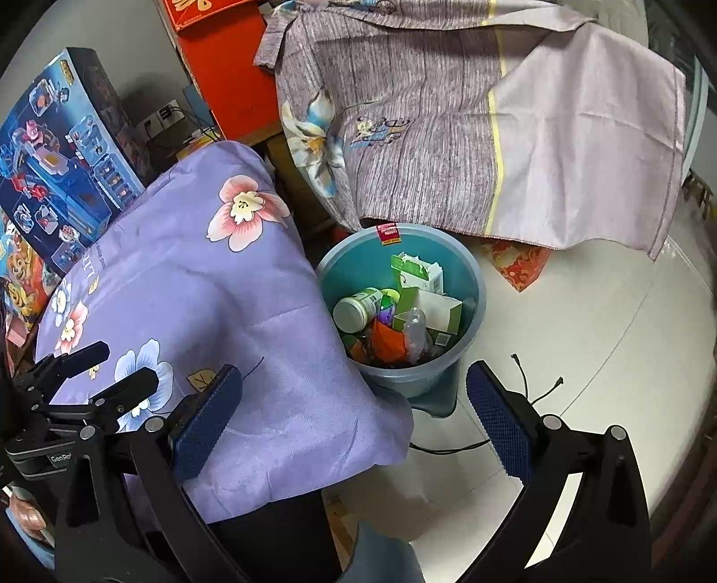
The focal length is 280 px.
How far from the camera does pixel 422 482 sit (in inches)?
22.02

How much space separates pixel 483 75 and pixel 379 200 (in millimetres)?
365

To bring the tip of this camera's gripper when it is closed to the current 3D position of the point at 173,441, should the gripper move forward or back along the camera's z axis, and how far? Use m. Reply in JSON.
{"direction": "back", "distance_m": 0.071}

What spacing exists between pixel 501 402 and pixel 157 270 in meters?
0.50

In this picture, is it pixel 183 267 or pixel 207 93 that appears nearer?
pixel 183 267

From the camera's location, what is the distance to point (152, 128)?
2.148ft

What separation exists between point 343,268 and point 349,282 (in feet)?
0.11

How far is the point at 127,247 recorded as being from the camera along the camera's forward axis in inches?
17.60

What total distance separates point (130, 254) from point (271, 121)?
0.47 metres

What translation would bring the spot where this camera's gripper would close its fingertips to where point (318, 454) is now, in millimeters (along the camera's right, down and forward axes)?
(-32, 109, 80)

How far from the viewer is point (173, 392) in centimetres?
25.1

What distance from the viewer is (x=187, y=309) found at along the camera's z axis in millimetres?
315

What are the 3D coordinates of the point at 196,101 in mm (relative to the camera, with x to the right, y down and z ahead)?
(-552, -657, 682)

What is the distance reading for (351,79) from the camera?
0.47 meters

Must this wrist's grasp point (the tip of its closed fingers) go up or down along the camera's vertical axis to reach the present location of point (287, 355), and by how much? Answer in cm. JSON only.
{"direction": "down", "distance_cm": 2.6}

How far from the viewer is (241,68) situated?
45.6 centimetres

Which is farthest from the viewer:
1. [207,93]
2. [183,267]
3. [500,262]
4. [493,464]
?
[500,262]

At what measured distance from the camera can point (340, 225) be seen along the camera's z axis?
2.249 ft

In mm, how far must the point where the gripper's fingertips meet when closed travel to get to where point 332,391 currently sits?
113

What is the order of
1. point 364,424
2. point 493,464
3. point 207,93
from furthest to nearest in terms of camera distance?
point 493,464 > point 207,93 > point 364,424

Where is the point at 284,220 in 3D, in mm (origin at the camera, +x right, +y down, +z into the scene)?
(-106, -104, 403)

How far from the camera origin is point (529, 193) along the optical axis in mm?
390

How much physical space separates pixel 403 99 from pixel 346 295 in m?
0.42

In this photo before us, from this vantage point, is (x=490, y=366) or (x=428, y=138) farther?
(x=490, y=366)

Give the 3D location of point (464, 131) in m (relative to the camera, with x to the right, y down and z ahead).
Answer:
(0.197, -0.282, 0.407)

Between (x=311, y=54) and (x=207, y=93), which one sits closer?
(x=311, y=54)

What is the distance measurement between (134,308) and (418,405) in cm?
60.2
